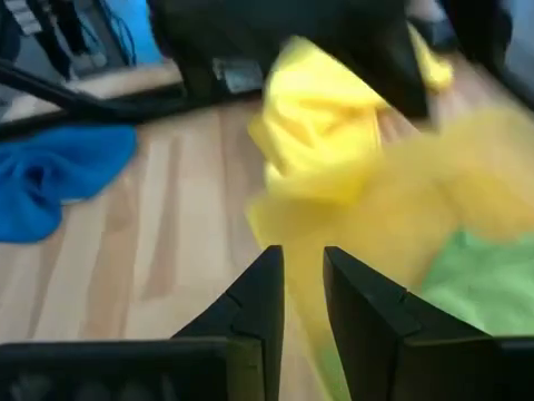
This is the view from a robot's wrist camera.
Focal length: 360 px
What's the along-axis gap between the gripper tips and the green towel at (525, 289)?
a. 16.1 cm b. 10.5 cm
b. 10.5 cm
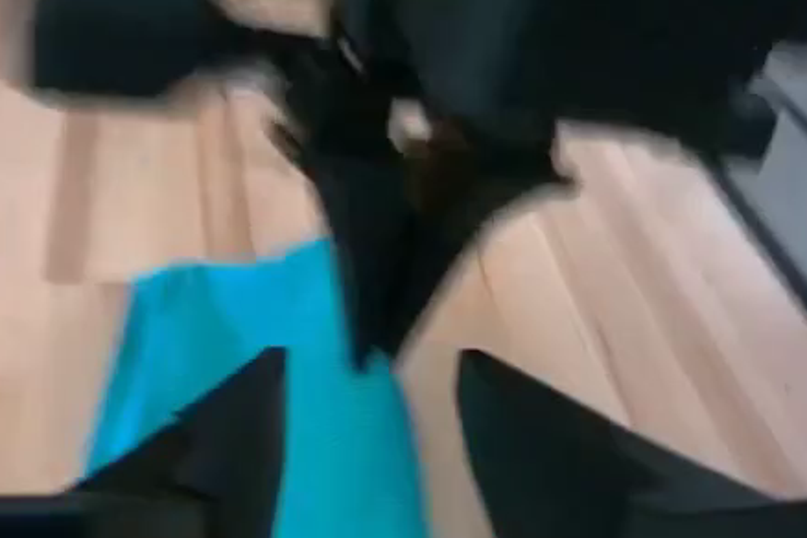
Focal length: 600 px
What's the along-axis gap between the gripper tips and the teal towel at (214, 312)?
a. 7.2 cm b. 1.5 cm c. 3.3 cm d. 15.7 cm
d. 15.7 cm
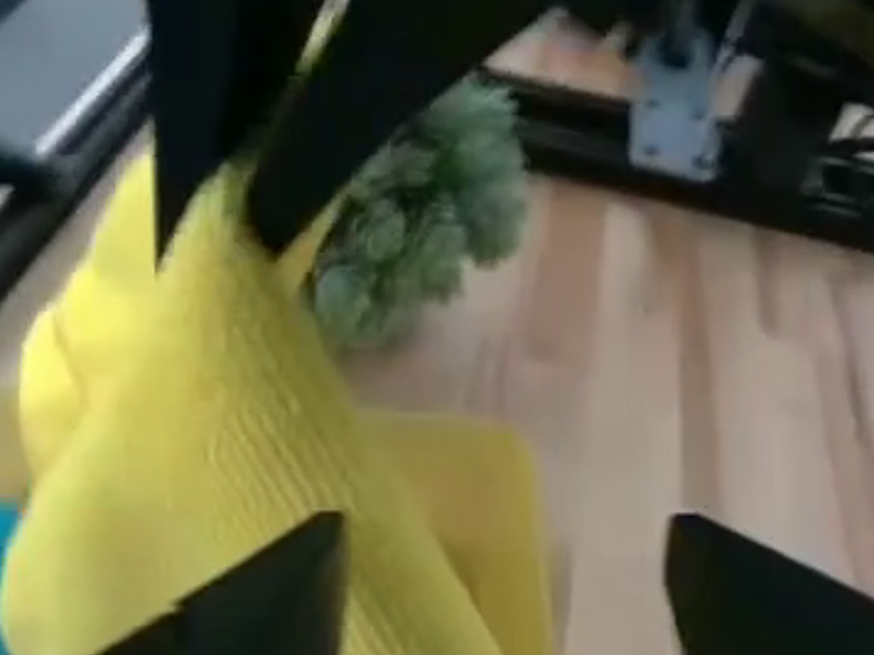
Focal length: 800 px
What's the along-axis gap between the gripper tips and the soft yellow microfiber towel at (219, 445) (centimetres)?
1.2 cm
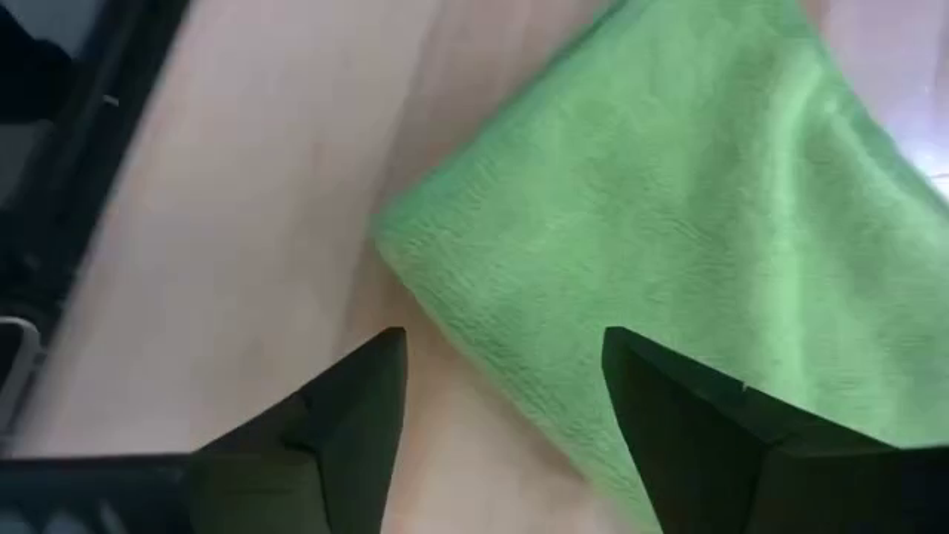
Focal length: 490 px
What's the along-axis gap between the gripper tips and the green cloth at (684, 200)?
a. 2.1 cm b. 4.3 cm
b. 4.3 cm
